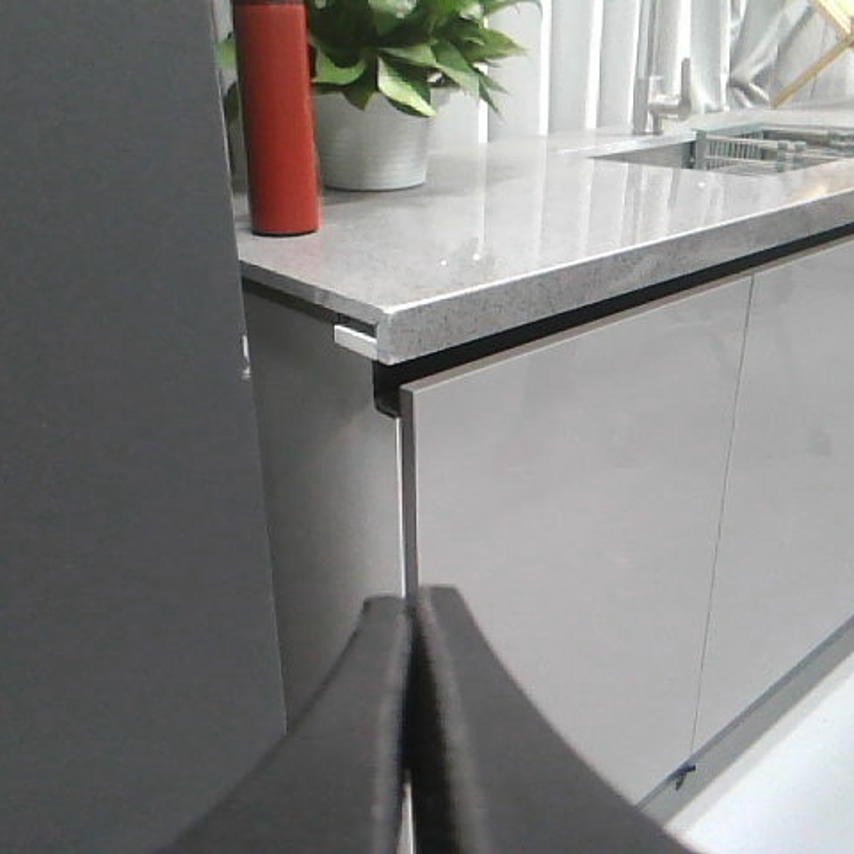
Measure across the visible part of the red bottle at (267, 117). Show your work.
Real size ≈ 6.6 cm
Endpoints: (243, 119), (313, 114)
Size in the image = √((313 − 243)² + (119 − 114)²) = 70 px
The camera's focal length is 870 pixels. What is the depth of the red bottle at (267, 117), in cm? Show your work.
Depth = focal length × real size / size in the image = 870 × 6.6 / 70 = 82.0 cm
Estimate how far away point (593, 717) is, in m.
1.05
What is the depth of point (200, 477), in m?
0.55
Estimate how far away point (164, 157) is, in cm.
47.3
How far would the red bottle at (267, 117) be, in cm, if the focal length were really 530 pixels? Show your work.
Depth = focal length × real size / size in the image = 530 × 6.6 / 70 = 50.0 cm
